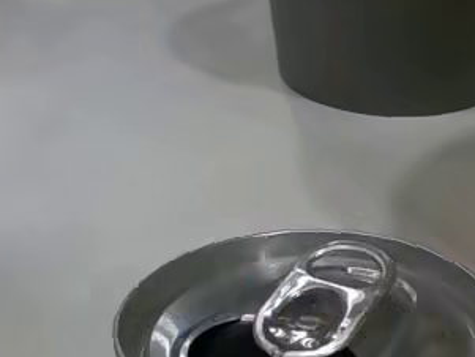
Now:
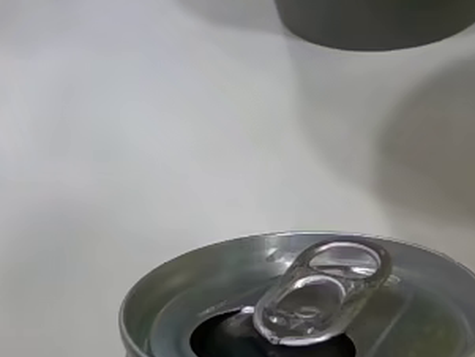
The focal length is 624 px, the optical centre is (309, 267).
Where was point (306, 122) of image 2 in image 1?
[311, 175]
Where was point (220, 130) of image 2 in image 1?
[213, 175]
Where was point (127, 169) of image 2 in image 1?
[102, 204]
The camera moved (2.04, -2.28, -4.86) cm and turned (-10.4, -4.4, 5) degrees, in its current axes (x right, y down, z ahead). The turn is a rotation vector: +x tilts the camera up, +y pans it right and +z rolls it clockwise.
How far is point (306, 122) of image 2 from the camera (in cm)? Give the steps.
In image 1: (311, 175)
Lens distortion: small
With the camera's turn undone = (311, 175) rotated by (10.4, 4.4, -5) degrees = (347, 52)
Disparity in y = 52 − 122 = -70 px
Pixels from centre = 52 − 267 = -215 px
Depth = (focal length × move down − pixels from centre × move ahead) / disparity = (624 × (-2.28) − (-215) × (-4.86)) / (-70) = (-1422.72 − 1044.9) / (-70) = -2467.62 / (-70) = 35.3 cm
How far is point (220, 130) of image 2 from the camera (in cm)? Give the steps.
In image 1: (213, 175)
Lens distortion: small
With the camera's turn undone = (213, 175) rotated by (10.4, 4.4, -5) degrees = (246, 63)
Disparity in y = 63 − 130 = -67 px
Pixels from centre = 63 − 267 = -204 px
Depth = (focal length × move down − pixels from centre × move ahead) / disparity = (624 × (-2.28) − (-204) × (-4.86)) / (-67) = (-1422.72 − 991.44) / (-67) = -2414.16 / (-67) = 36.0 cm
